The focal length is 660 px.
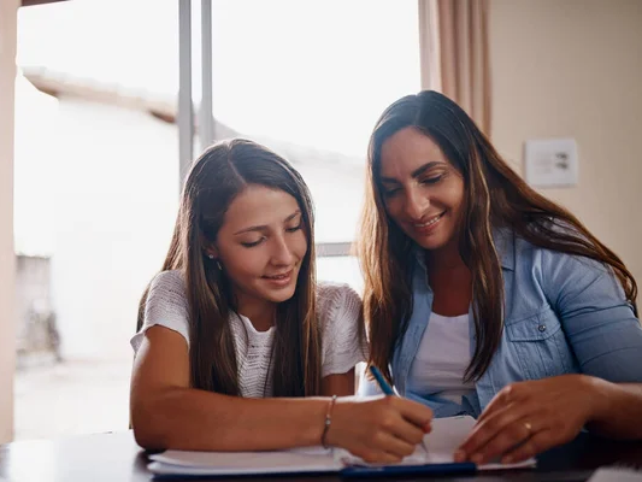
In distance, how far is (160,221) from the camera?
3.32 m

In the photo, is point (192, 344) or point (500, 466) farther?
point (192, 344)

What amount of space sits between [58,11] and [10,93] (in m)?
0.57

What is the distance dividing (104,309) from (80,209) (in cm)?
53

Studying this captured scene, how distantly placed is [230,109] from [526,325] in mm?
2099

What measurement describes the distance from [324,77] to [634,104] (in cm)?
125

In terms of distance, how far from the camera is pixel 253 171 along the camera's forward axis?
1.30 m

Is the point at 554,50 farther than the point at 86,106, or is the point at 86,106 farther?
the point at 86,106

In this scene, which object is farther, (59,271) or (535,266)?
(59,271)

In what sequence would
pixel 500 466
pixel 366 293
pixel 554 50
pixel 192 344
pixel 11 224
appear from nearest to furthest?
1. pixel 500 466
2. pixel 192 344
3. pixel 366 293
4. pixel 554 50
5. pixel 11 224

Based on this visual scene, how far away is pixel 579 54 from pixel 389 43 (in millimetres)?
776

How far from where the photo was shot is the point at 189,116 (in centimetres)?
300

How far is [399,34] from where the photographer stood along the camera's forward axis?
2.81 metres

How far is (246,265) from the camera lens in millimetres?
1255

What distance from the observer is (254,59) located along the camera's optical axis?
9.96ft

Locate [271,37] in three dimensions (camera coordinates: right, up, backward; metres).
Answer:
(-0.23, 0.93, -3.02)

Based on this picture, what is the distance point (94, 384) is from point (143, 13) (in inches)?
75.1

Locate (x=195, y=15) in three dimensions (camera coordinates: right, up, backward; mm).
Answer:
(-574, 1034, -3038)

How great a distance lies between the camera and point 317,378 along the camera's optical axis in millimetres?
1257

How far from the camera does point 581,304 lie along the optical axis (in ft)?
3.86

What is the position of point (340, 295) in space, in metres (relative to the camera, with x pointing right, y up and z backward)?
(0.04, -0.11, -1.37)

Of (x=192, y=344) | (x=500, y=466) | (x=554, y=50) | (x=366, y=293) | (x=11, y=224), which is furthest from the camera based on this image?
(x=11, y=224)

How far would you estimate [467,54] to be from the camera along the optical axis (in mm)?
2437
